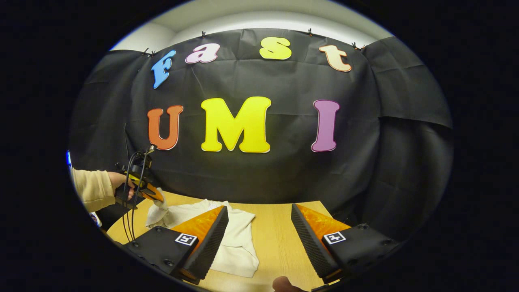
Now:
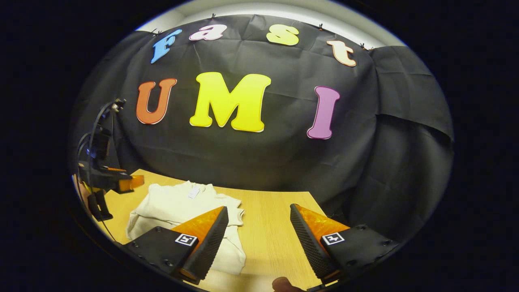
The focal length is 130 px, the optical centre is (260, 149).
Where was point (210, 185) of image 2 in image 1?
[226, 201]
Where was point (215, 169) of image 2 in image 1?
[230, 187]
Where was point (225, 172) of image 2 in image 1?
[239, 190]
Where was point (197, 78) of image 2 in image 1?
[202, 105]
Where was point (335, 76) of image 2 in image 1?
[332, 85]
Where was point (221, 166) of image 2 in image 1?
[235, 185]
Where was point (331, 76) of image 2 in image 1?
[329, 86]
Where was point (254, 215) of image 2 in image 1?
[267, 226]
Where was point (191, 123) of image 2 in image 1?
[203, 149]
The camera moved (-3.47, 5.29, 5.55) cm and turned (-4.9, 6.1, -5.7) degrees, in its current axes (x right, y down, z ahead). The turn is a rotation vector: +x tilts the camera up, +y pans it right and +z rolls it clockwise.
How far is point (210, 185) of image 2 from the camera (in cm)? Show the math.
Match in image 1: (226, 201)
Lens distortion: too large to triangulate
Depth ~ 69.3 cm
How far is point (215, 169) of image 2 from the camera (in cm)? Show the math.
Match in image 1: (230, 187)
Lens distortion: too large to triangulate
Depth ~ 69.3 cm
